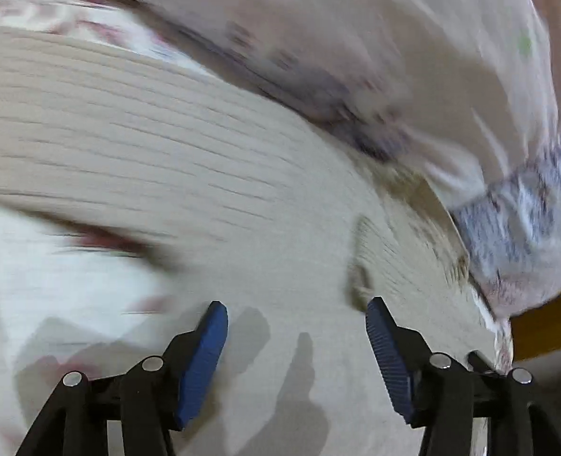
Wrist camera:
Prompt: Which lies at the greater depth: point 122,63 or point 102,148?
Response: The farther one is point 122,63.

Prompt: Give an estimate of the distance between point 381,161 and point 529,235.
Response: Around 29.2 centimeters.

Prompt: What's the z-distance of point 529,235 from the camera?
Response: That's 32.6 centimeters.

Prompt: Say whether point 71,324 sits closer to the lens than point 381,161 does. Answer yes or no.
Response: Yes

